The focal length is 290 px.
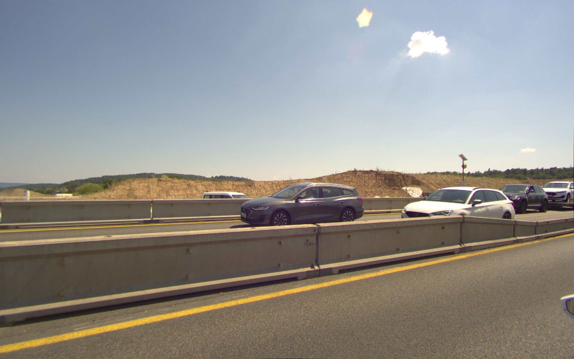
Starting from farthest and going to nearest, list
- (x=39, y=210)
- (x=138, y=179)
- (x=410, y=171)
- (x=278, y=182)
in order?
(x=410, y=171), (x=278, y=182), (x=138, y=179), (x=39, y=210)

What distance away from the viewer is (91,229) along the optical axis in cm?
869

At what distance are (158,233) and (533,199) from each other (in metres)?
21.2

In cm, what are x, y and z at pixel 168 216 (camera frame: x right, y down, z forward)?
(-435, 119, 1061)

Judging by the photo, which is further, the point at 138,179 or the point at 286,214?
the point at 138,179

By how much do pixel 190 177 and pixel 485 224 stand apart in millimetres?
54601

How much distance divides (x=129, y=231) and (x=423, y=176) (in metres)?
68.0

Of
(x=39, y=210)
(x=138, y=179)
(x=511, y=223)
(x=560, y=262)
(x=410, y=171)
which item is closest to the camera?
(x=560, y=262)

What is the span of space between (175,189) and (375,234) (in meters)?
51.5

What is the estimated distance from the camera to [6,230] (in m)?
8.05

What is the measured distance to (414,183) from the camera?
62840mm

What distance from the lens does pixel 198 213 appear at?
11178 millimetres

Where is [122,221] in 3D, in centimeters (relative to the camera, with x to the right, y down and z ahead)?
(-576, 131, 1016)

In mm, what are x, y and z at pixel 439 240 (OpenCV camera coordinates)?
(3275, 1240, 6408)

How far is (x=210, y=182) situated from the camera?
5706 centimetres

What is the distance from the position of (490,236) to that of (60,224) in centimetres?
1239

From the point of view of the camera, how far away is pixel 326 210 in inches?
393

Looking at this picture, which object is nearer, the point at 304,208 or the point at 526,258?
the point at 526,258

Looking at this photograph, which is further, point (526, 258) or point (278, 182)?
point (278, 182)

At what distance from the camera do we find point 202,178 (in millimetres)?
57645

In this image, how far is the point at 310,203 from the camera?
9.70 metres

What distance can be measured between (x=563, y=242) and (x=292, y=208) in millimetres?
7412

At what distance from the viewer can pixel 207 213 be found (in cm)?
1130
